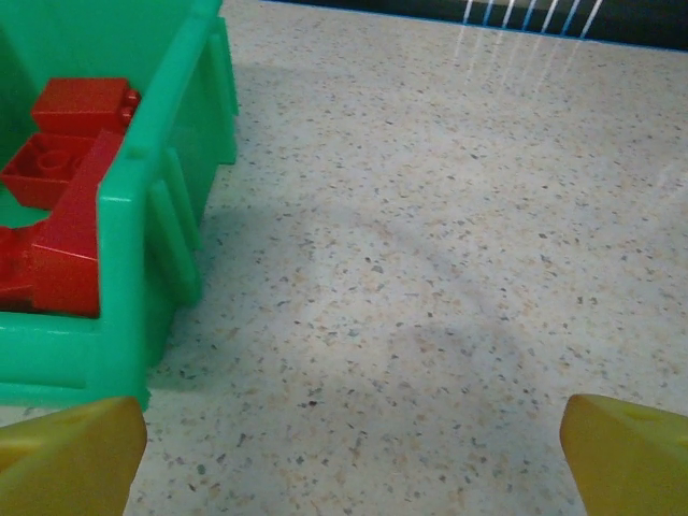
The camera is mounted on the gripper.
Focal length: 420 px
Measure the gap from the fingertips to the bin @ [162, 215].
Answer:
Distance is 83 mm.
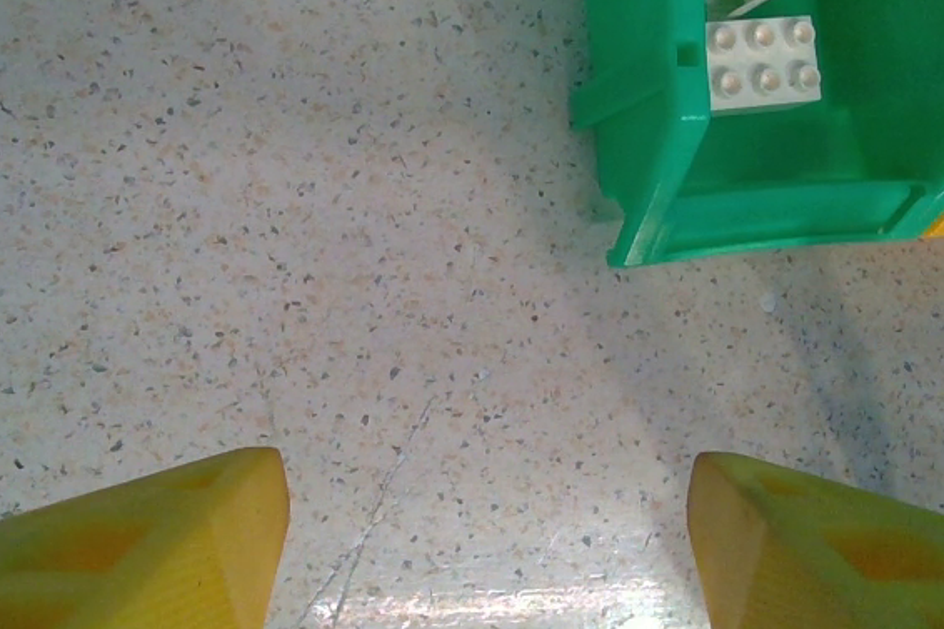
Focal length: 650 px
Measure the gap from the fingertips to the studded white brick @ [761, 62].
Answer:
Distance is 201 mm.
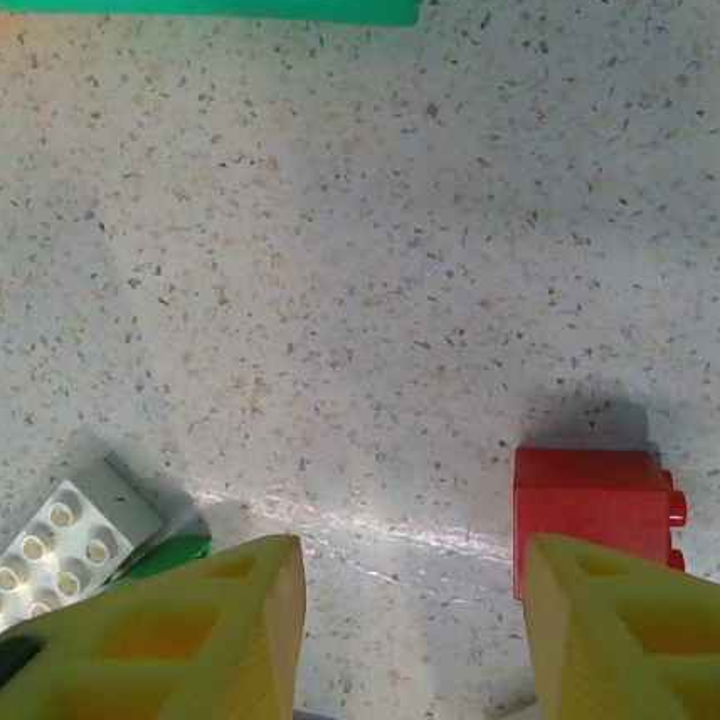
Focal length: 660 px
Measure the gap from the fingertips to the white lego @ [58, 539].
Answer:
Distance is 165 mm.
